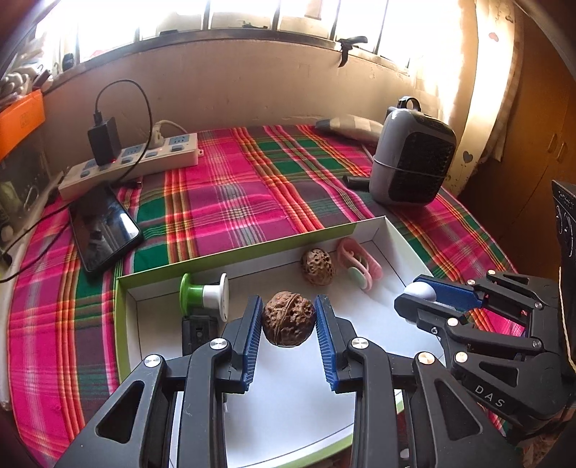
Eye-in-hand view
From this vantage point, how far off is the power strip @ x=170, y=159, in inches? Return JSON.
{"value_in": 10.5}
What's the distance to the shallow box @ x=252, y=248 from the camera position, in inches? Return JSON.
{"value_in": 6.3}
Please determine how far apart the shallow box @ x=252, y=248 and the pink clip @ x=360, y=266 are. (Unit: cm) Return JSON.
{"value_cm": 9.2}
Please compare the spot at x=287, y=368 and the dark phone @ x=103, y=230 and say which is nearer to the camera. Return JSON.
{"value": "spot at x=287, y=368"}
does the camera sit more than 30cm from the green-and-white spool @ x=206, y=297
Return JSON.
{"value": false}
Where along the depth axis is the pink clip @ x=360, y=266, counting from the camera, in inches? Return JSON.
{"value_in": 7.2}
